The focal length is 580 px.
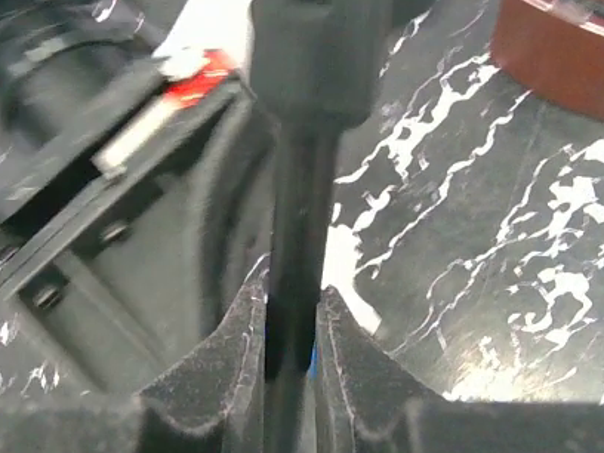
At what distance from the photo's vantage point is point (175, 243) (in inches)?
6.99

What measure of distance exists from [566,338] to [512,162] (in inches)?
4.23

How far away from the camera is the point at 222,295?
0.181m

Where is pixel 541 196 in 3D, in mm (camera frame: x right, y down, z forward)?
(140, -18, 339)

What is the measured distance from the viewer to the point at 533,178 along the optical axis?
34.3cm

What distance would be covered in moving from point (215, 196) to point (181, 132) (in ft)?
0.070

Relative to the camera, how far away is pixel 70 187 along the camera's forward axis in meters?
0.176

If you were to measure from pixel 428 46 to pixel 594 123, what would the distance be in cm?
11.8

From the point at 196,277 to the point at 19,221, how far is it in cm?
5.5

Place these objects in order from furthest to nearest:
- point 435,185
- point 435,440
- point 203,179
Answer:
point 435,185, point 203,179, point 435,440

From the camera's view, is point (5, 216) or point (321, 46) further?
point (5, 216)

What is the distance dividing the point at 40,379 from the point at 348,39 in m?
0.389

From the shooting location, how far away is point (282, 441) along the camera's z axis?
0.385 ft

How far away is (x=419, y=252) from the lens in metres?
0.348

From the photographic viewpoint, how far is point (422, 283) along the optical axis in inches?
13.42

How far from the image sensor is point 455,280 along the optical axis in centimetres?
33.6

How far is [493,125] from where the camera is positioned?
1.185 ft

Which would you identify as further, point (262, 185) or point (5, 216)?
point (262, 185)

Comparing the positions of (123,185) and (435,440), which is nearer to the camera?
(435,440)

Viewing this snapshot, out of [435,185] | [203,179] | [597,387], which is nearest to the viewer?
[203,179]

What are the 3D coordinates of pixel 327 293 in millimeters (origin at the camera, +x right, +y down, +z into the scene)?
(6, 16, 138)

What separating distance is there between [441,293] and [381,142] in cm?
10.7

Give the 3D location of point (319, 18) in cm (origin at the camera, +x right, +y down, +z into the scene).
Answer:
(0.2, -2.5, 7.0)
